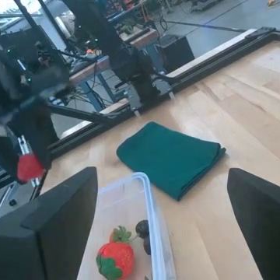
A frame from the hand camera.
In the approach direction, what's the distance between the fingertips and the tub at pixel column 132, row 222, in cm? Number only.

21.4

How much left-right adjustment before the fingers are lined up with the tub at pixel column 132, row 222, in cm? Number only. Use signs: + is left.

2.7

